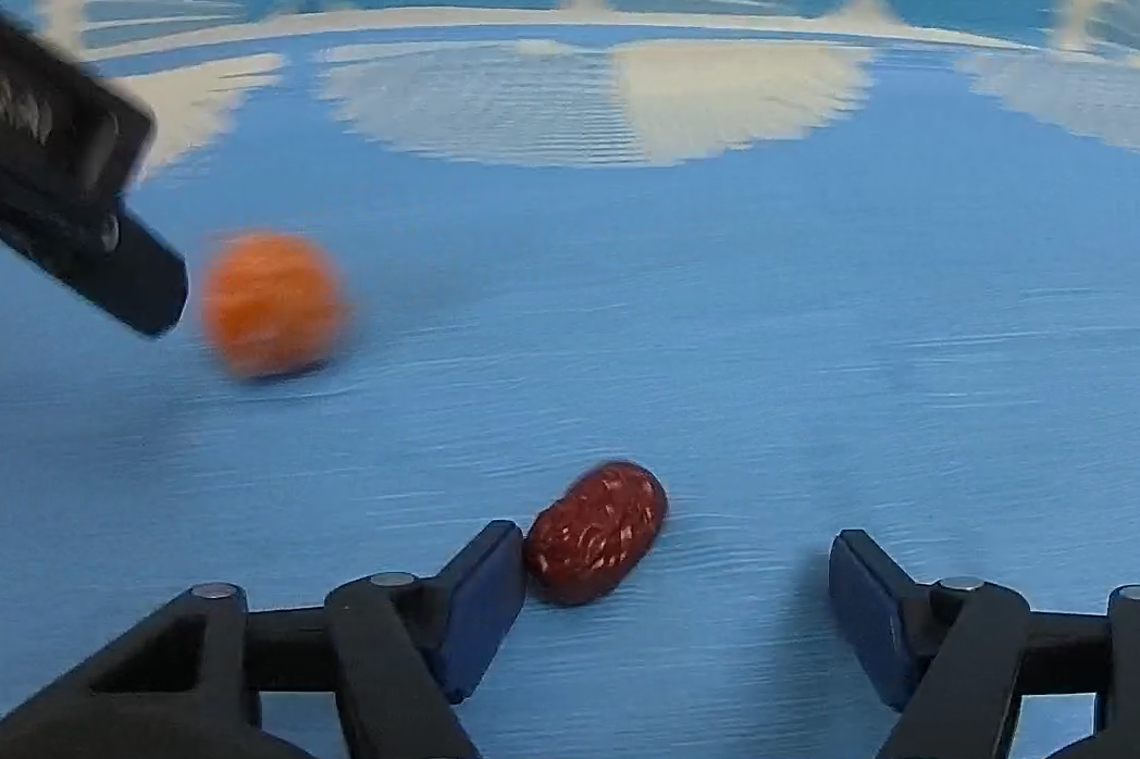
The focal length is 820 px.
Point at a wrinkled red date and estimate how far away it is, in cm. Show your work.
Position in the image: (589, 539)
Edges: (561, 498), (631, 568)
Apparent size = √((631 − 561)² + (568 − 498)²) = 99 px
Real size ≈ 1.9 cm
Distance = focal length × real size / apparent size = 820 × 1.9 / 99 = 15.7 cm
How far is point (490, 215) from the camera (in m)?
0.261
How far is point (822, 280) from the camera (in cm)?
23.8
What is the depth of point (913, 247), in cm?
25.4
